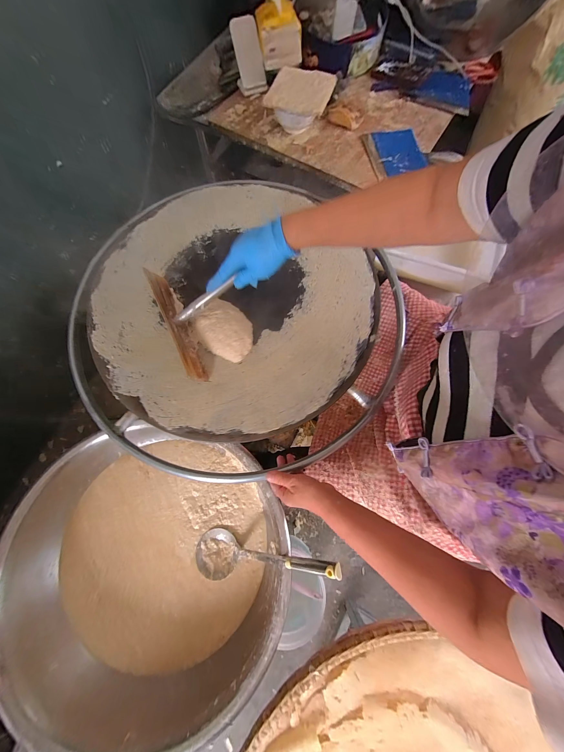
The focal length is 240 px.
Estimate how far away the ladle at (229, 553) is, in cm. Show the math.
Edges: (195, 563), (338, 563)
Actual size: about 31.3 cm
Apparent size = 338 - 195 = 143 px
Distance from the camera = focal length * actual size / apparent size = 240 * 31.3 / 143 = 52.5 cm
